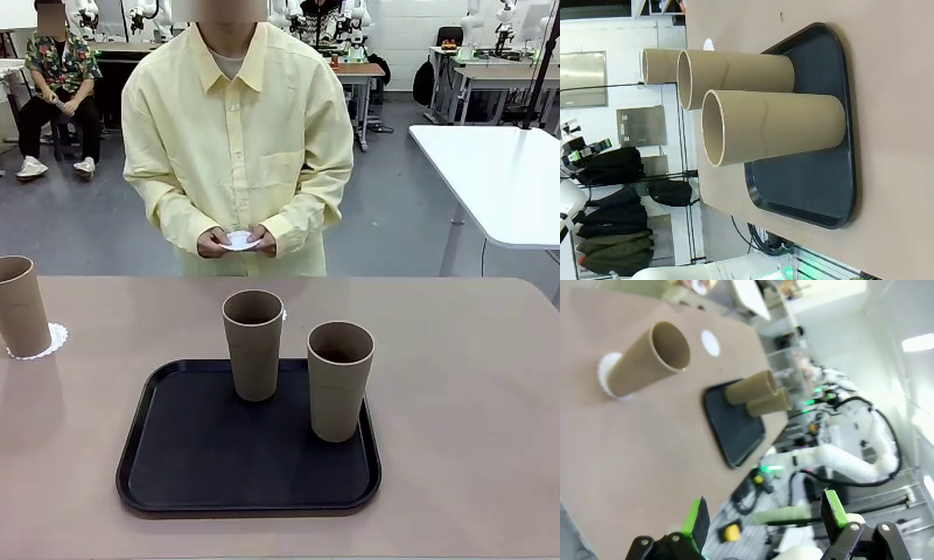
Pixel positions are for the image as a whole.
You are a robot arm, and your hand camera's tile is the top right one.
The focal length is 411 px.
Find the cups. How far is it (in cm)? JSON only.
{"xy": [773, 129], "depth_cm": 44.1}
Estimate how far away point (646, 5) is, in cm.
373.0
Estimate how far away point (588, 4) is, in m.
3.95
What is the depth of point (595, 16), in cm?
397.0
